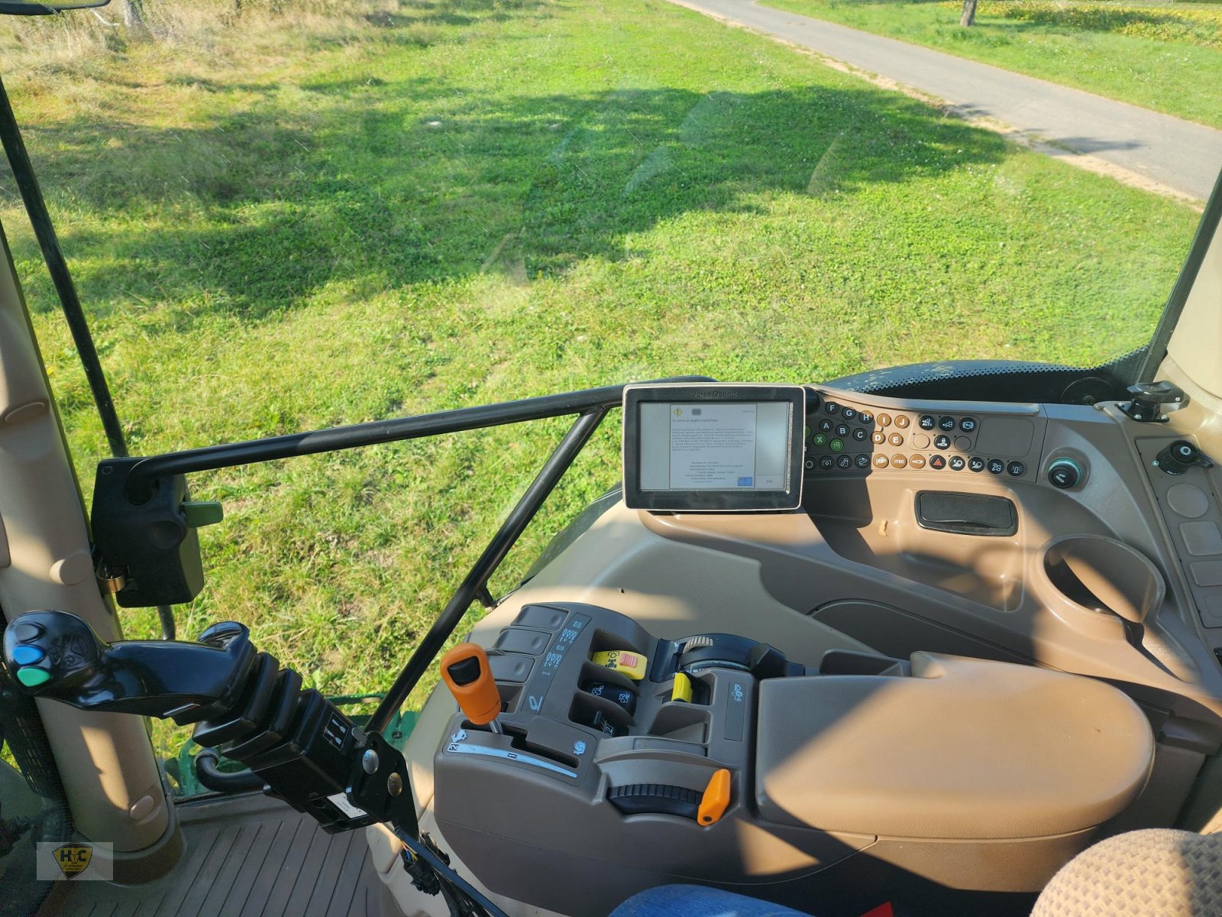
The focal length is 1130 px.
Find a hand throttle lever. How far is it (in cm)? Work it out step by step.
Position in the image: (473, 685)
Edges: (456, 647), (494, 731)
Size in the image = √((494 - 456)² + (731 - 647)²) = 92 px
Real size ≈ 8.9 cm
Distance = focal length · real size / size in the image = 1130 · 8.9 / 92 = 109.3 cm
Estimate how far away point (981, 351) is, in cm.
154.3
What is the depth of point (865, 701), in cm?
112.7
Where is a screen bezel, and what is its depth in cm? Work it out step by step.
Position in the image: (712, 495)
Edges: (622, 452), (803, 446)
Size in the image = √((803 - 622)² + (452 - 446)²) = 181 px
Real size ≈ 22.2 cm
Distance = focal length · real size / size in the image = 1130 · 22.2 / 181 = 138.6 cm
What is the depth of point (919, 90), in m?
1.410
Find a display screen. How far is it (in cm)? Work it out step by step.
Position in the image: (712, 448)
Edges: (625, 450), (800, 445)
Size in the image = √((800 - 625)² + (450 - 445)²) = 175 px
Real size ≈ 21.6 cm
Distance = focal length · real size / size in the image = 1130 · 21.6 / 175 = 139.5 cm
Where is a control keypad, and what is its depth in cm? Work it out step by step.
Position in the image: (898, 443)
Edges: (808, 433), (1026, 464)
Size in the image = √((1026 - 808)² + (464 - 433)²) = 220 px
Real size ≈ 28.0 cm
Distance = focal length · real size / size in the image = 1130 · 28.0 / 220 = 143.8 cm
